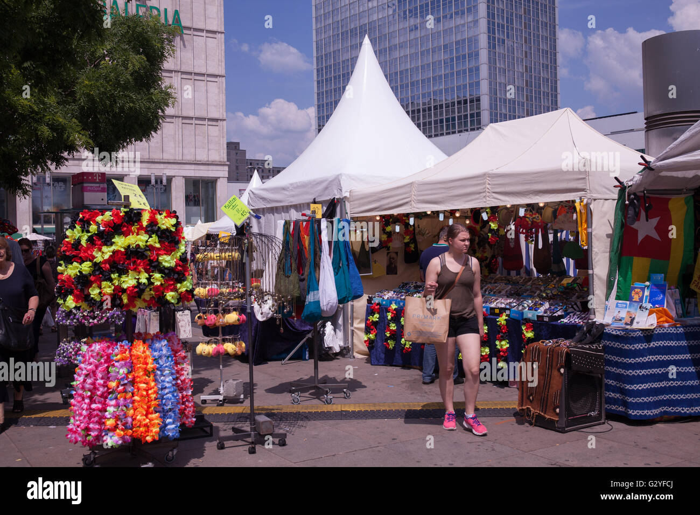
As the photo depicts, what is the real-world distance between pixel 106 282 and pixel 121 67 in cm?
1041

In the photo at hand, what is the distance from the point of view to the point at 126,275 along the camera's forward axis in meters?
4.41

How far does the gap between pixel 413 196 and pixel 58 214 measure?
8145 mm

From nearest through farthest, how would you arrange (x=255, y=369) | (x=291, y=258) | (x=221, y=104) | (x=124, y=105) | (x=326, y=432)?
1. (x=326, y=432)
2. (x=291, y=258)
3. (x=255, y=369)
4. (x=124, y=105)
5. (x=221, y=104)

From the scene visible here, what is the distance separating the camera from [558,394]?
533 centimetres

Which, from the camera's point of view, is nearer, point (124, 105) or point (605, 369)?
point (605, 369)

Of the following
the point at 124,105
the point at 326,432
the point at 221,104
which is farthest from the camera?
the point at 221,104

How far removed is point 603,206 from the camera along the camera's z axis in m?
6.38

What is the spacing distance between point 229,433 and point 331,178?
4.67 meters

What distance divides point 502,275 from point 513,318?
2092 millimetres

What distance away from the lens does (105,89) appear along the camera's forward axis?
12.2 meters

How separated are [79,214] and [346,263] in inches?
122

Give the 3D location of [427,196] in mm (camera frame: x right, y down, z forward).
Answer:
(999, -778, 7824)

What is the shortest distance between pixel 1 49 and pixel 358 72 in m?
6.57

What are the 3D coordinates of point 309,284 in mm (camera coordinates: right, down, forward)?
(-440, 289, 6598)

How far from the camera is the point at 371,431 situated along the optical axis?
5.53m

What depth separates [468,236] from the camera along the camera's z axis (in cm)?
546

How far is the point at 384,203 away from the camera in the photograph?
850cm

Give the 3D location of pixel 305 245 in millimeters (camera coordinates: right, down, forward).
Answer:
(-492, -134, 6746)

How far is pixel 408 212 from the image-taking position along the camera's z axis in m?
8.05

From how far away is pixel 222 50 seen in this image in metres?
41.1
